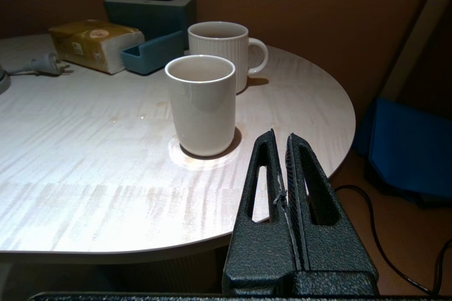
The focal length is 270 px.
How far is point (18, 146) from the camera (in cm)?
32.8
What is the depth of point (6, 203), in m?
0.264
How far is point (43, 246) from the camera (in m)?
0.230
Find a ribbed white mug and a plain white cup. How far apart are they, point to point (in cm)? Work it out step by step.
Ribbed white mug: at (222, 46), depth ≈ 38.6 cm
Plain white cup: at (202, 104), depth ≈ 26.6 cm
Gap across the image ≈ 10.4 cm
Depth gap = 38.6 − 26.6 = 12.0 cm
Distance = √(gap across the image² + depth gap²) = √(10.4² + 12.0²) = 15.9 cm
